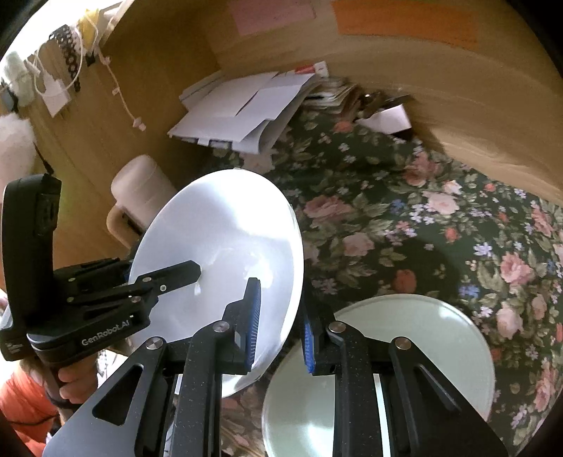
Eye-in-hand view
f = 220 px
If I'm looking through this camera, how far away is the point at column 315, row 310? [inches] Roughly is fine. 4
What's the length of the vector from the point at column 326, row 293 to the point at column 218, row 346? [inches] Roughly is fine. 6
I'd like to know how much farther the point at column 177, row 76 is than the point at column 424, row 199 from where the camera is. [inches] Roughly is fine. 2
